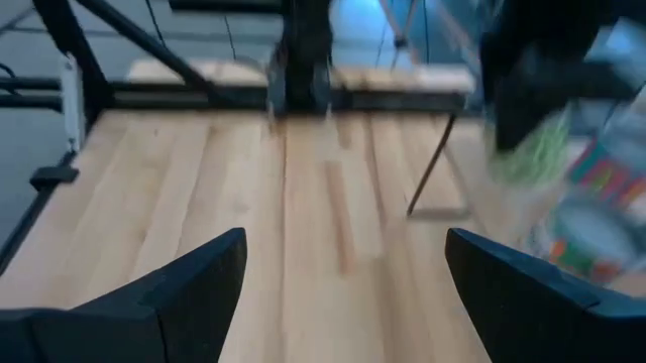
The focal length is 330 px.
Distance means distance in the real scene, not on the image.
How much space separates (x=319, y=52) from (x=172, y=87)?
0.30 meters

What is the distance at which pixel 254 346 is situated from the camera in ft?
1.16

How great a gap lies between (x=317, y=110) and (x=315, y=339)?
0.40 meters

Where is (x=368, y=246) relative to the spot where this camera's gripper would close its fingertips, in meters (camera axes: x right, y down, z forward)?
(0.053, 0.066, 0.337)

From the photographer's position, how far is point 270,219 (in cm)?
46.4

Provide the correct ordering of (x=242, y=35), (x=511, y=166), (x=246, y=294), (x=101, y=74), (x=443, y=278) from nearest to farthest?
(x=511, y=166), (x=246, y=294), (x=443, y=278), (x=101, y=74), (x=242, y=35)

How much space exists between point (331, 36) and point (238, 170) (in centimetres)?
26.2

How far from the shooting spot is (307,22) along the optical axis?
1.636ft

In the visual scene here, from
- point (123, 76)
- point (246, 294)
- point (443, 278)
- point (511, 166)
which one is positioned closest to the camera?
point (511, 166)

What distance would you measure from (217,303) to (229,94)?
57.7 centimetres

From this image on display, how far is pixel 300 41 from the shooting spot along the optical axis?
51.8 centimetres

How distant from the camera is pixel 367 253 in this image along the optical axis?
43.9 cm

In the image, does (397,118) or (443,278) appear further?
(397,118)

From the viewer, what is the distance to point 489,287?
85mm

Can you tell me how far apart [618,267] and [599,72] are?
0.442 ft

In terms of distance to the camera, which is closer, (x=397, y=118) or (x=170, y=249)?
(x=170, y=249)

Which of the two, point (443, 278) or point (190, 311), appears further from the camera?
point (443, 278)

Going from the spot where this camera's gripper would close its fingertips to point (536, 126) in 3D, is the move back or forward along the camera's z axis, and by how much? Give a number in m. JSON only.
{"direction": "forward", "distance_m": 0.142}

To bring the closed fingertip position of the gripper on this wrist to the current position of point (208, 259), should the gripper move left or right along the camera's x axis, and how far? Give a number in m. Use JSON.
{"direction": "left", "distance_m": 0.038}

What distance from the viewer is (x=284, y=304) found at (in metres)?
0.39

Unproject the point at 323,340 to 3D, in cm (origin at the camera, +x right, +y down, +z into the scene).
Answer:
(0.2, 17.3, 36.2)

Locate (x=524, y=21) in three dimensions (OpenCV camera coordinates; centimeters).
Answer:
(14.0, -11.2, 22.5)

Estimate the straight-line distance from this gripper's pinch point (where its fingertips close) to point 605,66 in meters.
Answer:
0.19

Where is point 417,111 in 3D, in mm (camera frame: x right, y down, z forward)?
(191, -146, 657)

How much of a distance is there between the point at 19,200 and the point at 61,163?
2.92 inches

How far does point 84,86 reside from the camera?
0.54 metres

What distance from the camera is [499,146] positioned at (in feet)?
0.93
